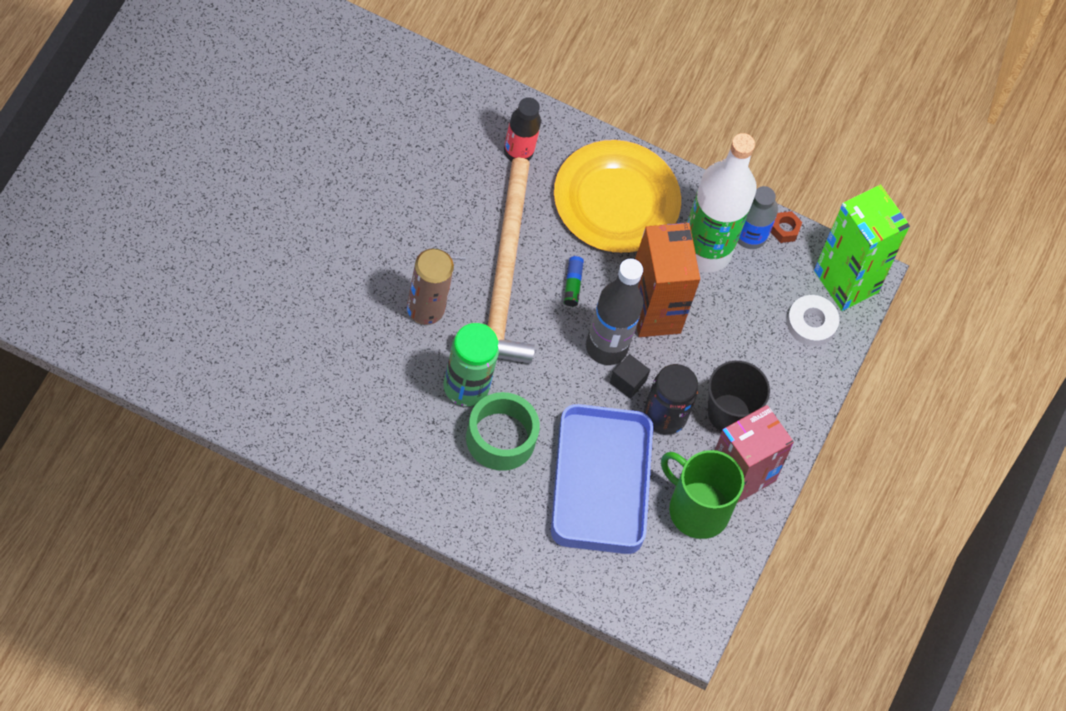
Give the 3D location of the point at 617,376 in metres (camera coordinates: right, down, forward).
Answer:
(0.116, 0.029, 4.601)

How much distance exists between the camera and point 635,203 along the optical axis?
15.611ft

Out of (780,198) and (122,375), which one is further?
(780,198)

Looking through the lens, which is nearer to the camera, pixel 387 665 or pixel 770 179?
pixel 387 665

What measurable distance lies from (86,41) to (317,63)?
0.334 metres

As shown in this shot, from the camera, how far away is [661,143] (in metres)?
5.735

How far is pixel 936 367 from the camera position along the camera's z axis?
560.7cm

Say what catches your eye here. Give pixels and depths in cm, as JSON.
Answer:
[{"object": "jar", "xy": [471, 364], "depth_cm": 447.3}]

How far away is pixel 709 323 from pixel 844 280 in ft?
0.648

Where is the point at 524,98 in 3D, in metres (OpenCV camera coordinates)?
(-0.012, -0.358, 4.673)

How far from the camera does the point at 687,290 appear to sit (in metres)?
4.558

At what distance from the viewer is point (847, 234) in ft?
15.090

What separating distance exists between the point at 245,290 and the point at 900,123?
1.604 meters

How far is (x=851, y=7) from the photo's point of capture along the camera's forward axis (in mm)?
5905

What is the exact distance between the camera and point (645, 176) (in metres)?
4.778

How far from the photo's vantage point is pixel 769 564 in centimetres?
541.0

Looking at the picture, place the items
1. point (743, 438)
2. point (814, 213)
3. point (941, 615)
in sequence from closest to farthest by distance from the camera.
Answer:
point (743, 438) < point (941, 615) < point (814, 213)

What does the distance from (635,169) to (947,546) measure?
103.8cm
